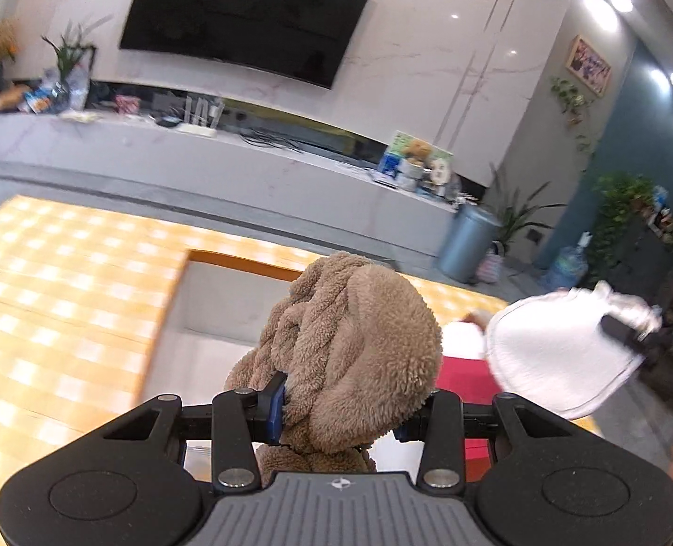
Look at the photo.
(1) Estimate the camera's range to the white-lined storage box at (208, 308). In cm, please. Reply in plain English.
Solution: The depth is 37 cm.
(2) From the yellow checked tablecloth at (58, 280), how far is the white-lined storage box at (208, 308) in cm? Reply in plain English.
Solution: Looks like 23 cm.
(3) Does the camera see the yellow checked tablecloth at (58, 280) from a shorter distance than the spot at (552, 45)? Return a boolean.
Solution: True
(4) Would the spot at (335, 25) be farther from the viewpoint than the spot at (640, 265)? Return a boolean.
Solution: False
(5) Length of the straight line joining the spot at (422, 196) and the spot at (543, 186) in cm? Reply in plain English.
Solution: Roughly 97 cm in a straight line.
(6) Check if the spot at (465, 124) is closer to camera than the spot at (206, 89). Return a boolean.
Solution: False
